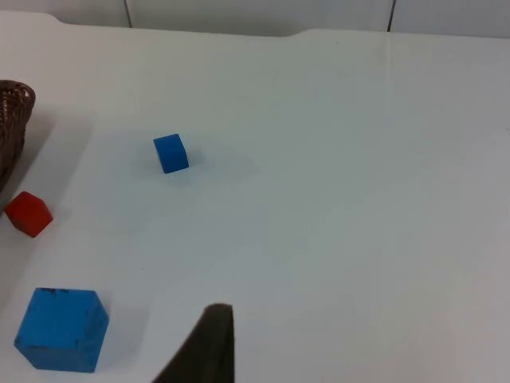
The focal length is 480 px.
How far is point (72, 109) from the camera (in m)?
0.618
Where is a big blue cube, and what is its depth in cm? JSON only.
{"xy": [60, 329], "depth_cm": 37.3}
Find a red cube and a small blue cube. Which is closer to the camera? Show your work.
Red cube: pixel (29, 214), depth ≈ 47.4 cm
Small blue cube: pixel (171, 154), depth ≈ 52.6 cm
Compare the depths: 47.4 < 52.6
Answer: red cube
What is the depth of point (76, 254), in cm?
47.4
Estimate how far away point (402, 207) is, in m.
0.501
